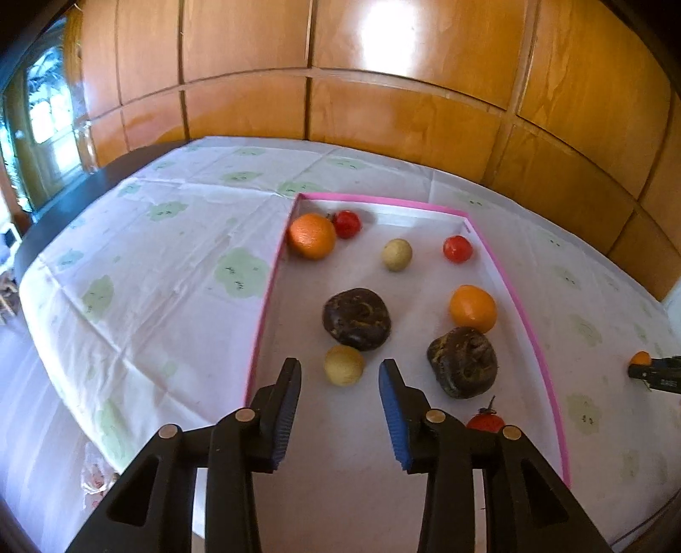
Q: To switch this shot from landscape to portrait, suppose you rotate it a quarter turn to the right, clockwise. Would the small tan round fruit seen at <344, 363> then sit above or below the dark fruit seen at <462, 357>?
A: above
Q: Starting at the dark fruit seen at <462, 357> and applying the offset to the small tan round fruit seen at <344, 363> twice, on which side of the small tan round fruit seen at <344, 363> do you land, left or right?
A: left
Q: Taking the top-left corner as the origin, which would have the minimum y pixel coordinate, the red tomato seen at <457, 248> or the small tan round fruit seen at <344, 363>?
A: the red tomato
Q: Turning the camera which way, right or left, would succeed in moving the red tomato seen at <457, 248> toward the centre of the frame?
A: right
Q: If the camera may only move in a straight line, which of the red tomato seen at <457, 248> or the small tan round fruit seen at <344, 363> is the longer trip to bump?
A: the red tomato
